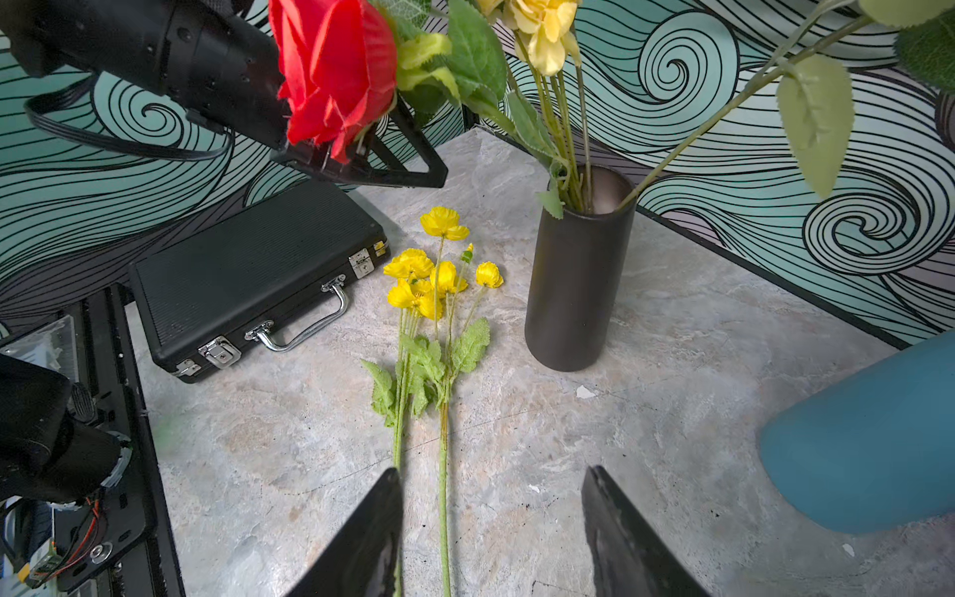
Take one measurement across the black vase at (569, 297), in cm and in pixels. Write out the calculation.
Physical size ≈ 21.4 cm
Opposite edges: (555, 369), (597, 167)
Apparent size = sqrt((597 - 555)^2 + (369 - 167)^2) = 206 px
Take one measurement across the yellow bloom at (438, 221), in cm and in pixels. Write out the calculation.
Physical size ≈ 6.7 cm
Opposite edges: (420, 217), (468, 229)
Apparent size = sqrt((468 - 420)^2 + (229 - 217)^2) = 49 px
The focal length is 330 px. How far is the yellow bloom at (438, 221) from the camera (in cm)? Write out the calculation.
Depth = focal length * physical size / apparent size = 330 * 6.7 / 49 = 45.1 cm
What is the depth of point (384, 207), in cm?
62.3
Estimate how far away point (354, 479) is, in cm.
34.7
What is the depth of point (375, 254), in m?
0.505
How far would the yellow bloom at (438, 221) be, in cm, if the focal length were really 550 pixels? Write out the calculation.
Depth = focal length * physical size / apparent size = 550 * 6.7 / 49 = 75.2 cm
